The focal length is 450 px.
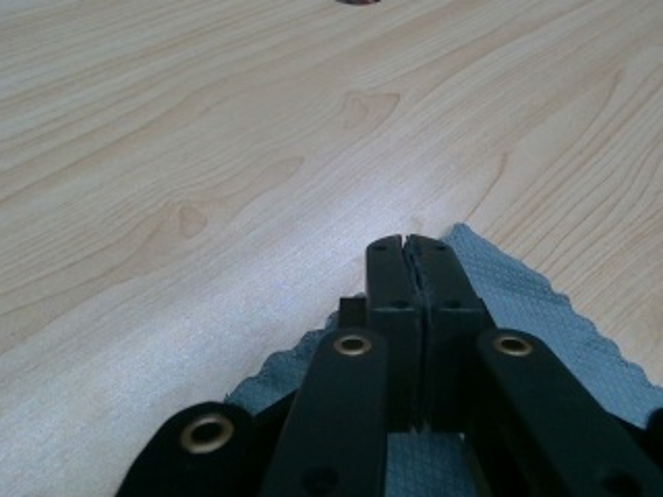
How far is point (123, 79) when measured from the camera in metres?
0.227

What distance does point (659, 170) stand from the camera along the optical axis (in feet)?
0.750

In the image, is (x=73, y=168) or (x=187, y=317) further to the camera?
(x=73, y=168)

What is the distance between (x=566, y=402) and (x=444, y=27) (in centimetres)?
26.3

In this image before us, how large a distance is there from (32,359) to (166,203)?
75mm

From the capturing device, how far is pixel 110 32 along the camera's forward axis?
9.50 inches

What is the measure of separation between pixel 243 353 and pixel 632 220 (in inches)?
7.63

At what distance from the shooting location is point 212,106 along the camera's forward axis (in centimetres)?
22.4

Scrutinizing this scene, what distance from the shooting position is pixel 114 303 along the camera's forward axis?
17.5cm

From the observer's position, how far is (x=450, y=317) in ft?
0.263

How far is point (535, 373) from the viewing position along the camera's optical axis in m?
0.064

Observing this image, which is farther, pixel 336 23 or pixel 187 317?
pixel 336 23

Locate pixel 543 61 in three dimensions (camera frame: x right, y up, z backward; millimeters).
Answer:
(128, 113, -262)

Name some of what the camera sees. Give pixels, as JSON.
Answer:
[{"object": "cloth", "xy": [545, 319]}]

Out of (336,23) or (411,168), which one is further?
(336,23)

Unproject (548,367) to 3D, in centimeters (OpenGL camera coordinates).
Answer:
(3.2, -1.8, -6.5)

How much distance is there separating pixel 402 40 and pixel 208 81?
4.46 inches

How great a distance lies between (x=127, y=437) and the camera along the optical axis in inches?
6.09
